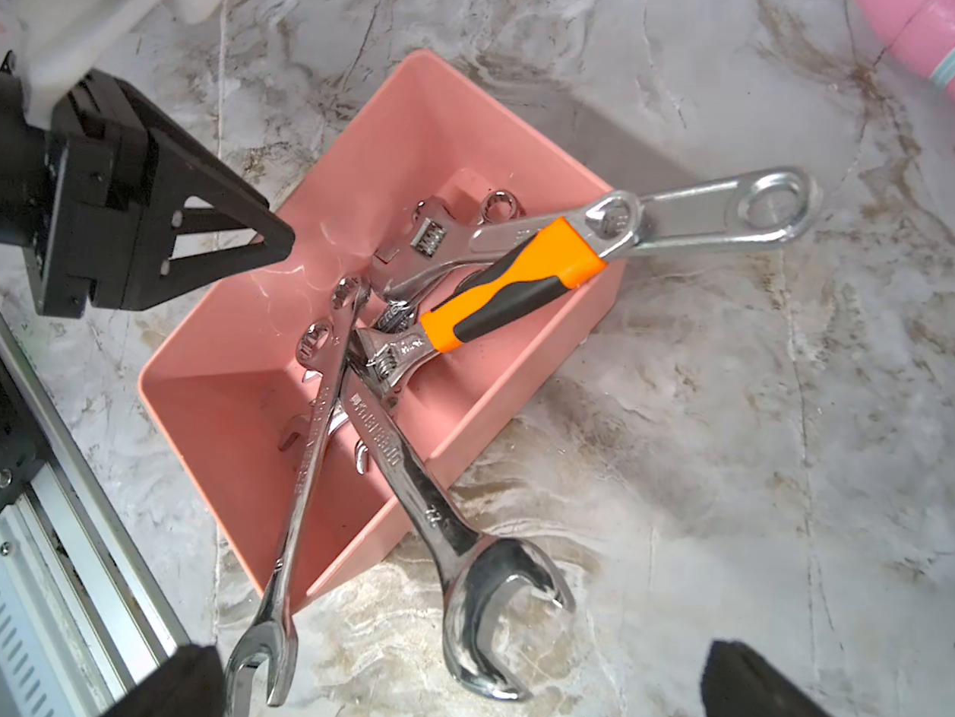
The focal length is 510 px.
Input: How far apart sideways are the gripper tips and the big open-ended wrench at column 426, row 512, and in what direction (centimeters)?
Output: 1.6 left
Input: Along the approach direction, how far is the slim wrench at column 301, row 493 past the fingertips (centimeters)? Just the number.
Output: 13.2
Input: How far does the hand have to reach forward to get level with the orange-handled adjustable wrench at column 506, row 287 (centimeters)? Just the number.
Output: 16.1
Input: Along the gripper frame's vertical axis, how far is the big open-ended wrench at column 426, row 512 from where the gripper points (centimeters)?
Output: 4.0 down
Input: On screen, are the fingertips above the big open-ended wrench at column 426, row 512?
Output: no
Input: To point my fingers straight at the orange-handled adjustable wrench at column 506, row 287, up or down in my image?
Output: up
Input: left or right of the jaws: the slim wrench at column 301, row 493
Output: left
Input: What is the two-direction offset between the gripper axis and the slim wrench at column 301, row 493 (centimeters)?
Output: 8.1 left; 6.7 down
